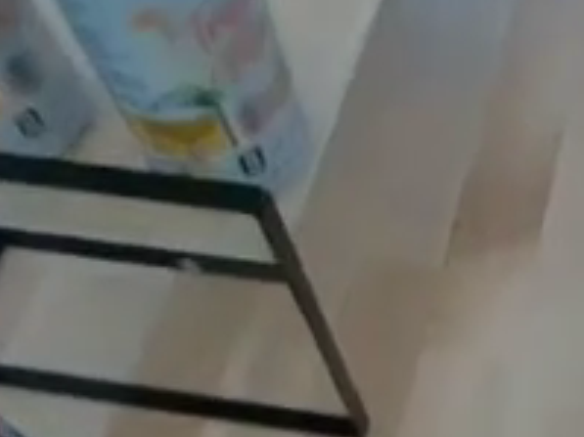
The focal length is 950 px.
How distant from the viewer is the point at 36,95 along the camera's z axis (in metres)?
0.360

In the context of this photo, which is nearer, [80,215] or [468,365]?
[80,215]

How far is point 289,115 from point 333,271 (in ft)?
0.616

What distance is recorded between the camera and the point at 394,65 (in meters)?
0.585

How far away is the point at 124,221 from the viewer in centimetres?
35.5

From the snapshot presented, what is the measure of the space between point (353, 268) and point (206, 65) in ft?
0.742

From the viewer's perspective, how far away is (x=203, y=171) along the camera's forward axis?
32.5cm

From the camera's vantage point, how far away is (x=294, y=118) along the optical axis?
0.332 m

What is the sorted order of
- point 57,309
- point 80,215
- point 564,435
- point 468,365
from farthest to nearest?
point 57,309 > point 468,365 > point 564,435 > point 80,215

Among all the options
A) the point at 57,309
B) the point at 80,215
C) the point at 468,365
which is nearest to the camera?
the point at 80,215

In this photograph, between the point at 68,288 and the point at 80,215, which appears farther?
the point at 68,288

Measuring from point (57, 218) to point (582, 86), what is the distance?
0.315m

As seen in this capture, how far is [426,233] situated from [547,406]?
120mm

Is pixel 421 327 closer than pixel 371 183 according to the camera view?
Yes

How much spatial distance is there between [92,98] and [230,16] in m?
0.119

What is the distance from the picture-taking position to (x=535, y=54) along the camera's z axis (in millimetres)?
564

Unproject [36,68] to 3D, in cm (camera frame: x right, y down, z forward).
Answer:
(-8.3, -4.9, 35.5)

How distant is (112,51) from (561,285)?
0.263 meters

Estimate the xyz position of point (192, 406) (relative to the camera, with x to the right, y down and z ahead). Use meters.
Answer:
(-0.047, 0.091, 0.473)

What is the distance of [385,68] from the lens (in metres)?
0.584

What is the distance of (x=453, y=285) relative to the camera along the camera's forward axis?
0.480m

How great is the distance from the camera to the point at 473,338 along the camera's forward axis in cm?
45.9

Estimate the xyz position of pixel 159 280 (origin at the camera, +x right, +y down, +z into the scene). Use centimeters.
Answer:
(-6.7, 3.4, 52.7)
